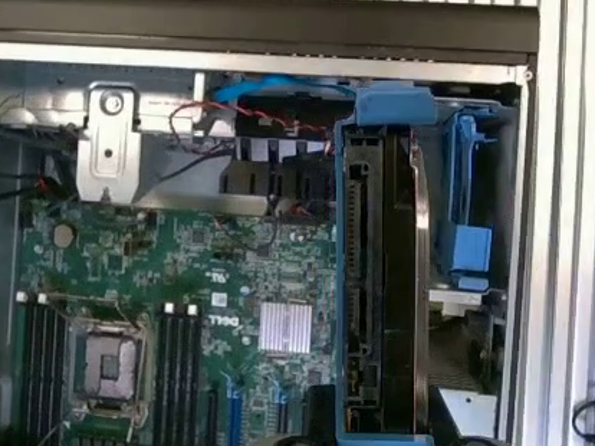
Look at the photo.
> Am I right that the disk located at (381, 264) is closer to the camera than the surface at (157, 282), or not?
Yes.
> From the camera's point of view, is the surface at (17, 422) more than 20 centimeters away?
Yes.
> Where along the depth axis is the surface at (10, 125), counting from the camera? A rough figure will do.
0.44 meters.
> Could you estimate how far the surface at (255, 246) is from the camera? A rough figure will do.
0.50 meters.
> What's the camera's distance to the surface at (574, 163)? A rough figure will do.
0.48 meters.
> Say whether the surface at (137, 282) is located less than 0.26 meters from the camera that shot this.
No.
